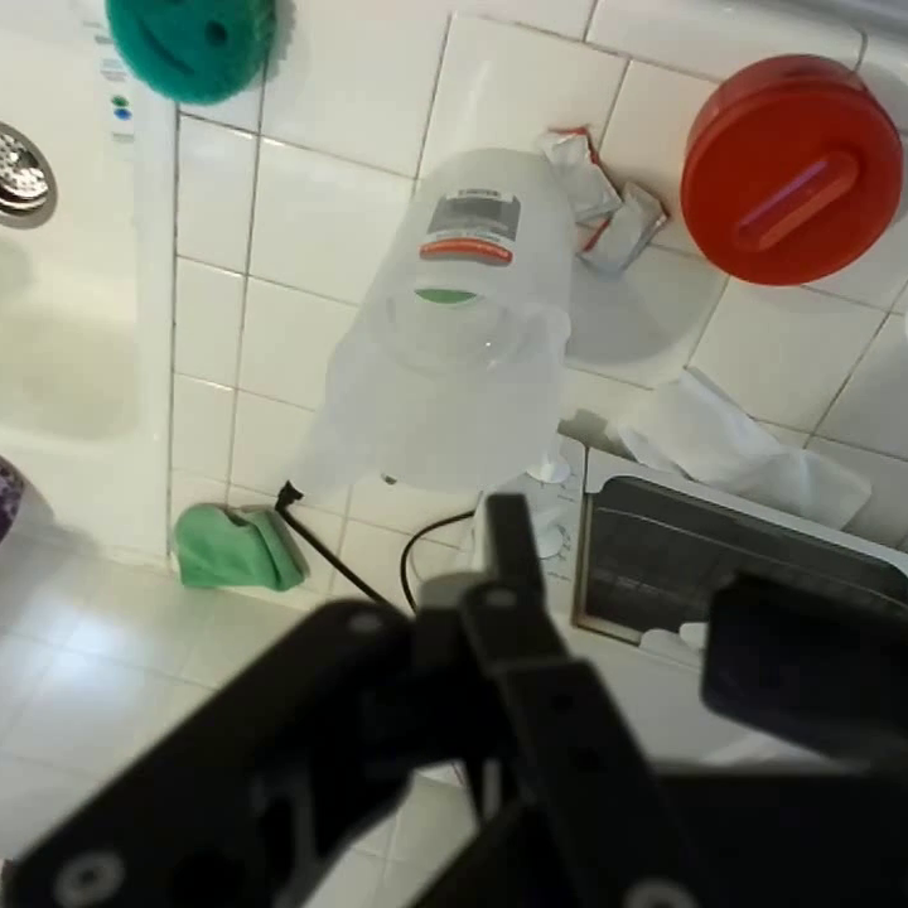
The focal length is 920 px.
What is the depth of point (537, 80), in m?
0.58
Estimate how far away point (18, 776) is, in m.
0.77
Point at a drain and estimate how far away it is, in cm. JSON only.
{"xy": [1, 172], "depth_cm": 93.6}
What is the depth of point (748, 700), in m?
0.14
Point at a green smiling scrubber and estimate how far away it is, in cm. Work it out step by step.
Position in the image: (192, 42)
Edges: (120, 52), (267, 52)
Apparent span = 267 − 120 = 147 px
Real span ≈ 9.0 cm
Depth = focal length × real span / apparent span = 920 × 9.0 / 147 = 56.3 cm
